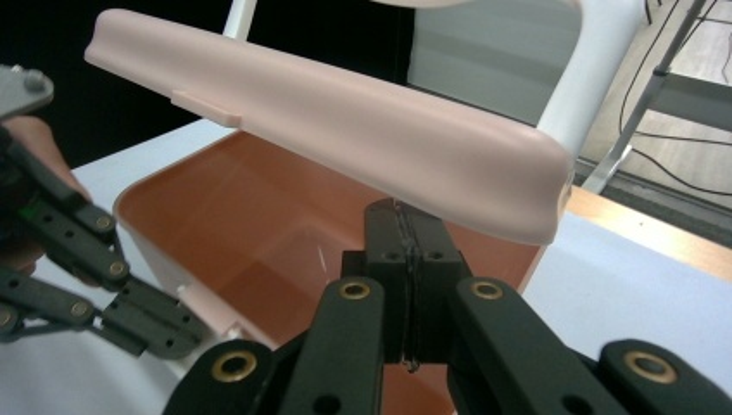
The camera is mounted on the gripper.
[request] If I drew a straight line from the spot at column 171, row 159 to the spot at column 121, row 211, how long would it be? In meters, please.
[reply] It's about 0.274 m.
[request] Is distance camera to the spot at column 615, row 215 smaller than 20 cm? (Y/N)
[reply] N
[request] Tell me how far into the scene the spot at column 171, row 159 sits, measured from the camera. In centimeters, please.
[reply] The camera is 46.6 cm from the spot at column 171, row 159.
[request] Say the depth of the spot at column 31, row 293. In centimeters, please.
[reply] I'd estimate 14.8 cm.
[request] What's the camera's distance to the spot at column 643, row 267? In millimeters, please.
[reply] 344 mm from the camera.
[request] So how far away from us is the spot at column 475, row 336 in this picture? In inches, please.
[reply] That's 2.4 in.
